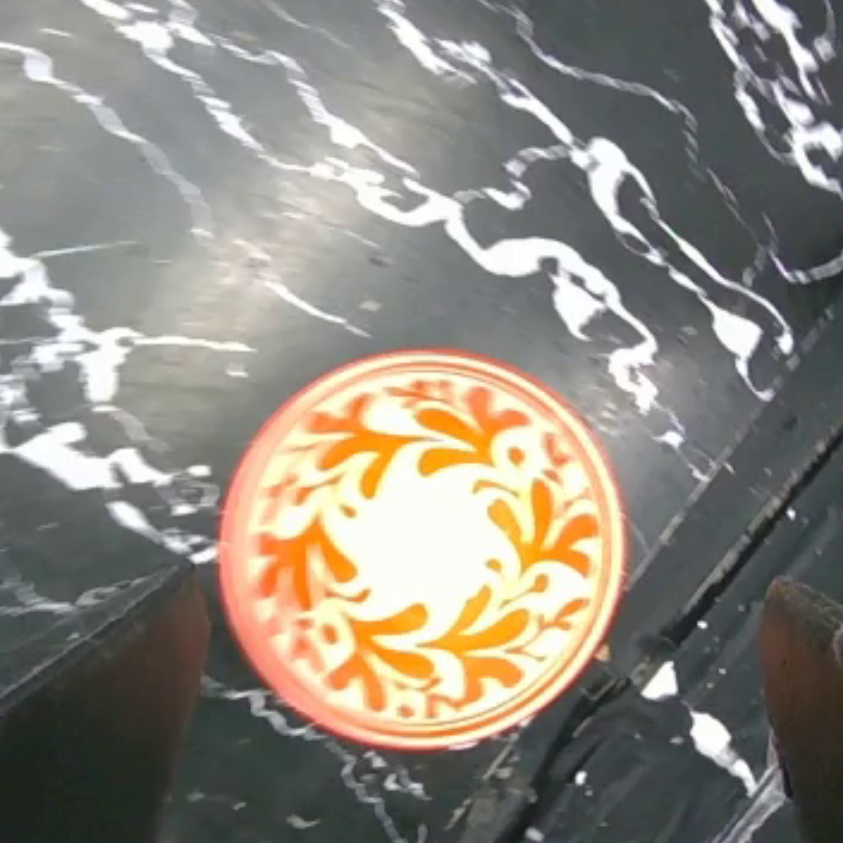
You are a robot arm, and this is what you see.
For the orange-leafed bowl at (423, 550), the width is 4.5 inches.
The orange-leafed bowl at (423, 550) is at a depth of 12.2 inches.
